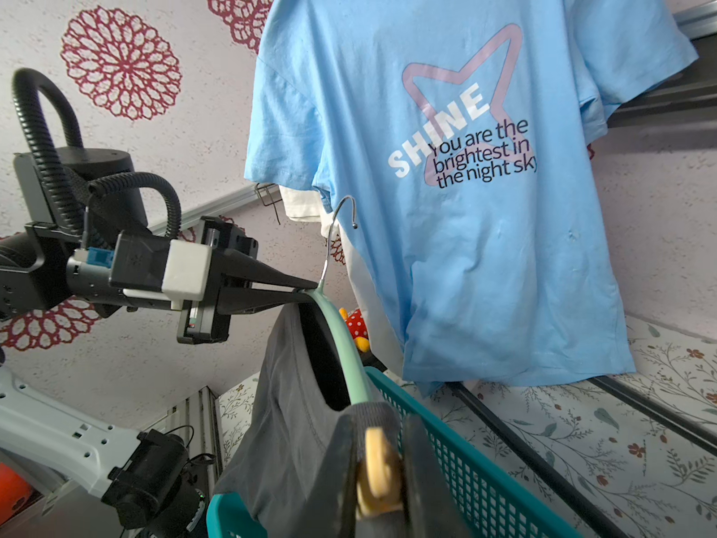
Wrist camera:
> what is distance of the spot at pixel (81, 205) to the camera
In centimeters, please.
22.3 cm
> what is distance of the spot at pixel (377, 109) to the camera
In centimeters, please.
37.3 cm
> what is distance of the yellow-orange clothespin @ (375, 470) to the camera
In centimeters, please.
7.1 cm
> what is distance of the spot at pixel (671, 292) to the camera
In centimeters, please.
47.0 cm
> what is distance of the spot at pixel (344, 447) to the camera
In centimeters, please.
7.3 cm
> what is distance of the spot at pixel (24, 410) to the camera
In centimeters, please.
39.7 cm
